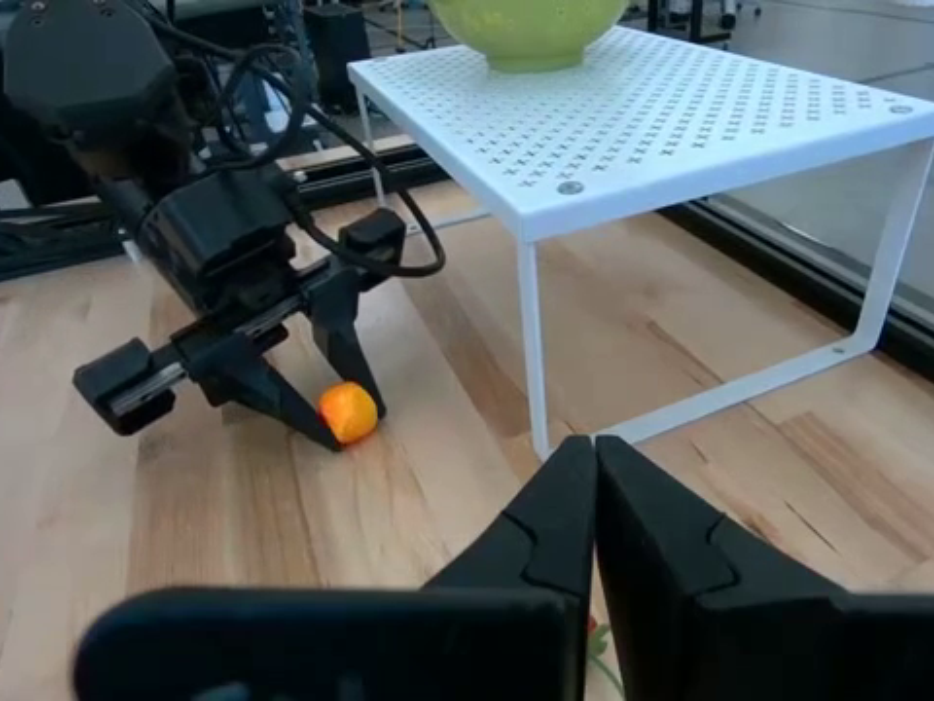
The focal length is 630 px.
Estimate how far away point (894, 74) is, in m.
3.824
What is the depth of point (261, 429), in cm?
34.9
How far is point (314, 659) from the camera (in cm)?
3.5
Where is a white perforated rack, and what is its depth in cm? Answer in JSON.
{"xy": [674, 123], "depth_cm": 29.7}
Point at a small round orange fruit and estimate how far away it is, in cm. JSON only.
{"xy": [349, 407], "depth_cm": 32.6}
